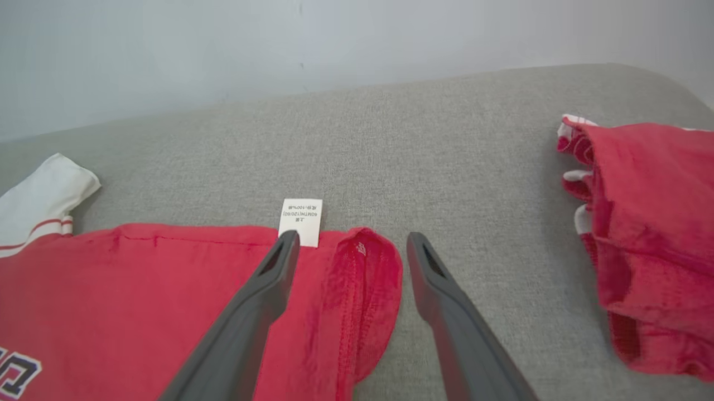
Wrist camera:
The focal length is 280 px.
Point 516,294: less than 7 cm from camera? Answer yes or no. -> no
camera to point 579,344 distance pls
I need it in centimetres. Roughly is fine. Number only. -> 13
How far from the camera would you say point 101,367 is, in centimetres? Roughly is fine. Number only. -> 15
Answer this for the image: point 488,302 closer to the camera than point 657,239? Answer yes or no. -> no
